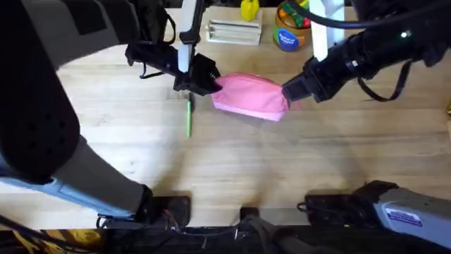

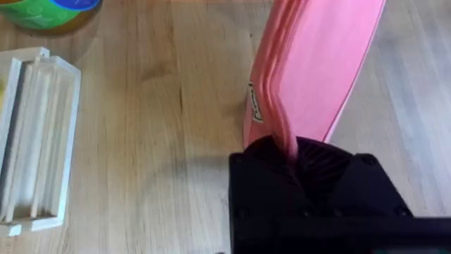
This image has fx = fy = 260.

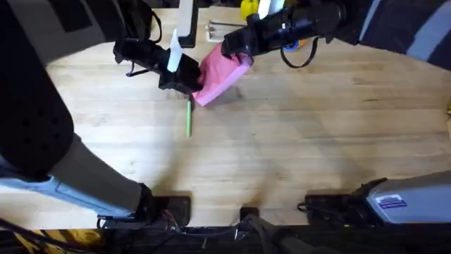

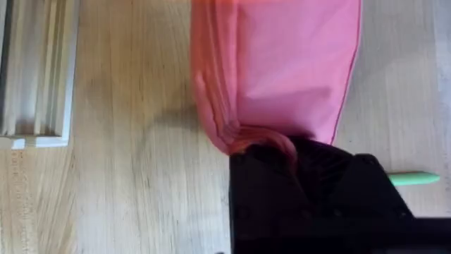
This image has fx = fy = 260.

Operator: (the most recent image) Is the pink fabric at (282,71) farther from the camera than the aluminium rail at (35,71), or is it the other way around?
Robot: The aluminium rail.
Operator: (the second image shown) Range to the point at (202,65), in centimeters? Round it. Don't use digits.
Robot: Thirty-one centimetres.
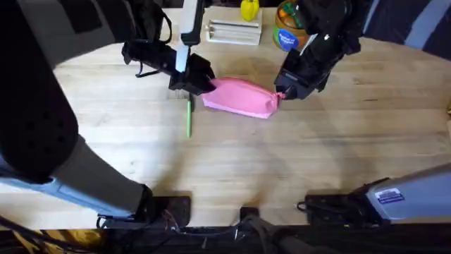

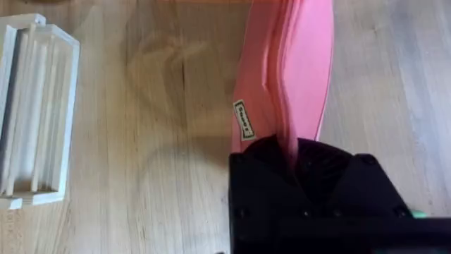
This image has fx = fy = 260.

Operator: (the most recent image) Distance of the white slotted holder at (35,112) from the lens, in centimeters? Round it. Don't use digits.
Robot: Twenty-seven centimetres.
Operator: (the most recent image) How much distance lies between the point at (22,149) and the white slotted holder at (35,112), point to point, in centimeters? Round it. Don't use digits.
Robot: Four centimetres.
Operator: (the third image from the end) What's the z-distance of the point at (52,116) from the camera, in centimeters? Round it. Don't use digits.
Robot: Twenty-seven centimetres.
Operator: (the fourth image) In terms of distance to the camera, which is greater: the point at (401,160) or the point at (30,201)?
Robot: The point at (30,201).
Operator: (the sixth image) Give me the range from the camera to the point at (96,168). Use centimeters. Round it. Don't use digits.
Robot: Twenty-eight centimetres.
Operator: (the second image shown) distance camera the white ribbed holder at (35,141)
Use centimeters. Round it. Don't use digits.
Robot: Twenty-eight centimetres.
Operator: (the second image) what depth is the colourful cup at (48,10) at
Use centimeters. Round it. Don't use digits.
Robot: Twenty-nine centimetres.
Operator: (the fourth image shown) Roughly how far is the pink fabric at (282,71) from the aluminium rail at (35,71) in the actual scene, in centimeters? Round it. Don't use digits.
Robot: Twenty-five centimetres.
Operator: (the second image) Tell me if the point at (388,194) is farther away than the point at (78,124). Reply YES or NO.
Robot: NO.
